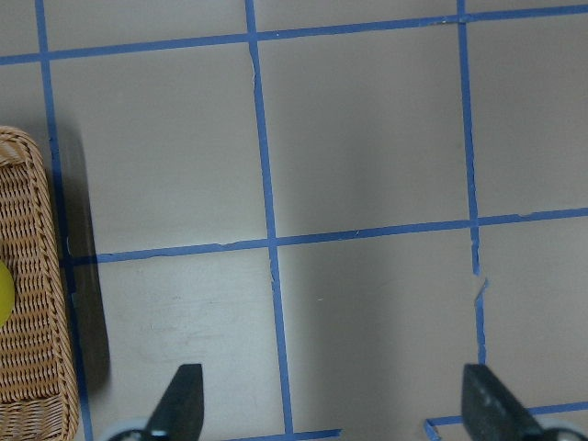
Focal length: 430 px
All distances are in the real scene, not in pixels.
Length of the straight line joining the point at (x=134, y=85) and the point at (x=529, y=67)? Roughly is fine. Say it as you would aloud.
Eighteen inches
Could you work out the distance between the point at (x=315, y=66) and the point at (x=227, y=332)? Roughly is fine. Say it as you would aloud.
Thirteen inches
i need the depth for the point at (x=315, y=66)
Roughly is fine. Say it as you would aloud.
Nineteen inches
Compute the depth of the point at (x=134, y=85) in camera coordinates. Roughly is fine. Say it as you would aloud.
Nineteen inches
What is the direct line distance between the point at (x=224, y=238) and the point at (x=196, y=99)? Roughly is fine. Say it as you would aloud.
Six inches
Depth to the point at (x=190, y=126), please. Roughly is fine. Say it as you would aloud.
Nineteen inches
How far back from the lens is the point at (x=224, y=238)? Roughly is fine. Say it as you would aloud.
Twenty inches
